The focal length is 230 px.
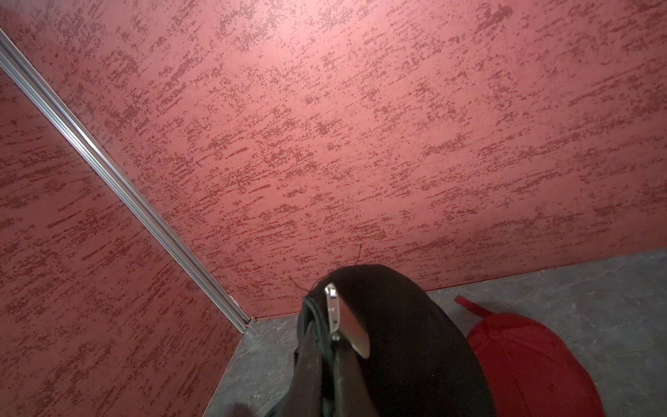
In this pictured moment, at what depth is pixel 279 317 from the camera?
0.749m

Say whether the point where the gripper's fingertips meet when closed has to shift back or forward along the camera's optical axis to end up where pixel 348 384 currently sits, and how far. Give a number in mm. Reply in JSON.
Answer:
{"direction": "back", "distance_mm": 25}

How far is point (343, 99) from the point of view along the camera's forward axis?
0.401m

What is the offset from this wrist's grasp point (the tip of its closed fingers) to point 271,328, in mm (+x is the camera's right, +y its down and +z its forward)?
(-183, 306, 626)

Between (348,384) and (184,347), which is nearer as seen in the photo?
(348,384)

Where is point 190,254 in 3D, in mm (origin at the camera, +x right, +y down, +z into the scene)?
(-421, 143, 713)

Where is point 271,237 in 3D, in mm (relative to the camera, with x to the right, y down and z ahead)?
(-149, 79, 607)

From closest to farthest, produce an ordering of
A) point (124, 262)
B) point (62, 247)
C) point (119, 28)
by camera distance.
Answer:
point (119, 28)
point (62, 247)
point (124, 262)

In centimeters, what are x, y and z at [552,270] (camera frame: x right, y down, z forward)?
(45.5, 12.5, 47.7)

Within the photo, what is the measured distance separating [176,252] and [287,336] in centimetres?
39.4

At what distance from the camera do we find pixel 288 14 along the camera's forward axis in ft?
1.172

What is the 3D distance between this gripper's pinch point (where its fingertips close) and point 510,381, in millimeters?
334

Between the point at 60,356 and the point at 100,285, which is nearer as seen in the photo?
the point at 60,356

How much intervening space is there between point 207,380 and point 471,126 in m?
0.890

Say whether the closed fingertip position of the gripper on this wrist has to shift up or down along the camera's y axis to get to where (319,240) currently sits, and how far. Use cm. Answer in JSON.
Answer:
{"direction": "down", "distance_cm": 3.2}

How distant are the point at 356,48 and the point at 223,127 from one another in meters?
0.291

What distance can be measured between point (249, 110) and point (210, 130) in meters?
0.106

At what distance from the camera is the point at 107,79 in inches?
18.99

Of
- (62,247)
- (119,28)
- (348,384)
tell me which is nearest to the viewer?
(348,384)

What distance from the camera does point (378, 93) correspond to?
1.269ft

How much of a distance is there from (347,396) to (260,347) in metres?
0.735

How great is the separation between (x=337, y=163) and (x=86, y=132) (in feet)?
2.017

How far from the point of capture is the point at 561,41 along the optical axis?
0.313m

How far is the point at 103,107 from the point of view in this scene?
52.1cm

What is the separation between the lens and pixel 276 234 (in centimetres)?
60.0

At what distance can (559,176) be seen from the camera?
0.392 meters

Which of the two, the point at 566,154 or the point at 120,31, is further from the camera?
the point at 120,31
